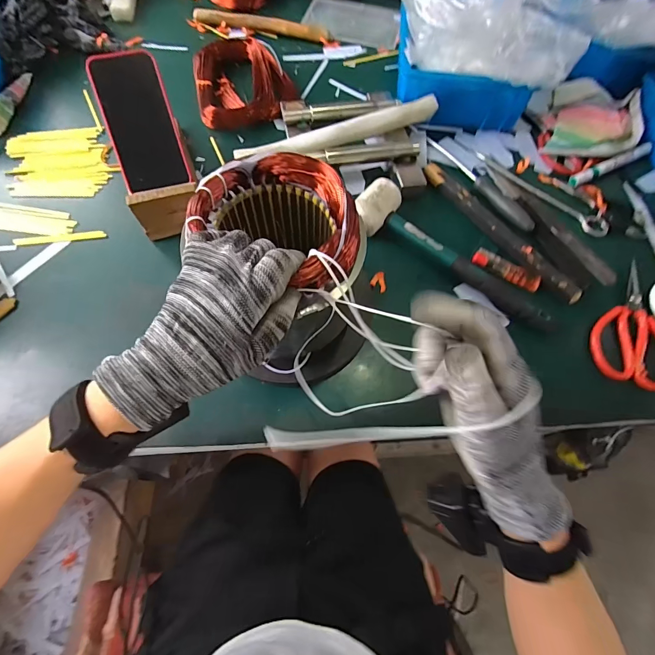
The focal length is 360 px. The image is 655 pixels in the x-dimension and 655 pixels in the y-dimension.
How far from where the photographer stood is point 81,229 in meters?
0.476

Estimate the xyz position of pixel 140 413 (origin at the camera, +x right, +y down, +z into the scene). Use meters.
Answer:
(-0.117, 0.053, 0.226)

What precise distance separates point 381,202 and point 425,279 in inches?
4.39

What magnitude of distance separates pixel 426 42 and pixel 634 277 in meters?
0.409

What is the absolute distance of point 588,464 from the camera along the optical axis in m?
0.797

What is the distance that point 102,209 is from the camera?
0.494m

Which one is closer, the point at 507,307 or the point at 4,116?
the point at 507,307

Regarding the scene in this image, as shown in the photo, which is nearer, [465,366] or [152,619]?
[465,366]

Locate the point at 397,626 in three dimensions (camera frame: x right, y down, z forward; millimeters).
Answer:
(84, 356, 431)

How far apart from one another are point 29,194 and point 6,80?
8.96 inches

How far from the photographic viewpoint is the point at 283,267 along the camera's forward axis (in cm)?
24.5

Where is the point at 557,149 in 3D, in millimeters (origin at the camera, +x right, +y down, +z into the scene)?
(342, -264, 537)

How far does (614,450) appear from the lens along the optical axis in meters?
0.810

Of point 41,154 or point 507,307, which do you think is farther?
point 41,154

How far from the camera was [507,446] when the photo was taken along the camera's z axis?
8.08 inches

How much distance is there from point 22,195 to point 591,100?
838 millimetres

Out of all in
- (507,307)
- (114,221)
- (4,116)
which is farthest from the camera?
(4,116)

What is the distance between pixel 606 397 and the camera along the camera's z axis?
0.440 m

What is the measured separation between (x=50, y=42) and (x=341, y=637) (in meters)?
0.971

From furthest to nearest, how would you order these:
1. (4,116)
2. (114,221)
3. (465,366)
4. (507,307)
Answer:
(4,116), (114,221), (507,307), (465,366)

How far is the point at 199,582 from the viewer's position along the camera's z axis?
44.9cm

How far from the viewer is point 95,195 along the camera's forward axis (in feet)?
1.661

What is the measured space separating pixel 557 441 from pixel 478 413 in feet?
2.388
